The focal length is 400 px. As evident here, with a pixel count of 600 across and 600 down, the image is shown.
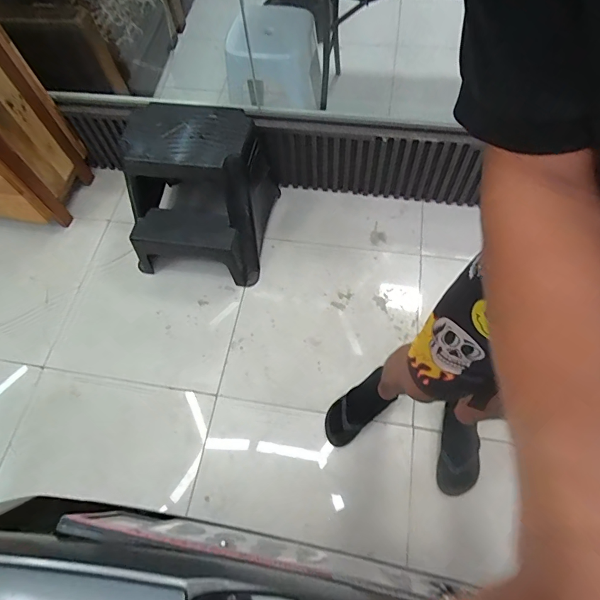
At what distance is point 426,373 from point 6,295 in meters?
1.476

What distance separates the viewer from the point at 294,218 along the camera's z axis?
1.545 meters

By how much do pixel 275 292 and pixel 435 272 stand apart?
564mm

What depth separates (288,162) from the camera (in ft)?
4.885

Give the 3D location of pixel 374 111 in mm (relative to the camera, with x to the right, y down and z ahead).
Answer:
(370, -939, 2008)

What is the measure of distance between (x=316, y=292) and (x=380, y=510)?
693 millimetres

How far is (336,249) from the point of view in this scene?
149.5 cm

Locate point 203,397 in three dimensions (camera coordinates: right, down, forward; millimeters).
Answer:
(-303, 305, 1268)

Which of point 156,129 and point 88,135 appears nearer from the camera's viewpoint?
point 156,129

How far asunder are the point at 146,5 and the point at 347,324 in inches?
64.56

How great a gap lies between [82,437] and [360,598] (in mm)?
1097

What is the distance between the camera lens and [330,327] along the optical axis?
1350 mm

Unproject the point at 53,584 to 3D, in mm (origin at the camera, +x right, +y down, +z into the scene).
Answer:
(-192, 221, 314)

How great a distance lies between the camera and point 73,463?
1137 millimetres

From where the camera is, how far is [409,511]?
3.581ft

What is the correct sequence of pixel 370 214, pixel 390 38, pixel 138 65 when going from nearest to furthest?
pixel 370 214 → pixel 138 65 → pixel 390 38

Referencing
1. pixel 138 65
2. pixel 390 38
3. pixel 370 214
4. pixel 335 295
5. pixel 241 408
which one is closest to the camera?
pixel 241 408

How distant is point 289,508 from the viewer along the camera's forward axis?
43.18 inches

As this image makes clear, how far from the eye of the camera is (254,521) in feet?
3.550

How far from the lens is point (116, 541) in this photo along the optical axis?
37.2 centimetres

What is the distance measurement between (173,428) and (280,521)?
0.424 metres

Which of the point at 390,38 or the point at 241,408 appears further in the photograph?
the point at 390,38

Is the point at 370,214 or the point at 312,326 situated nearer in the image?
the point at 312,326
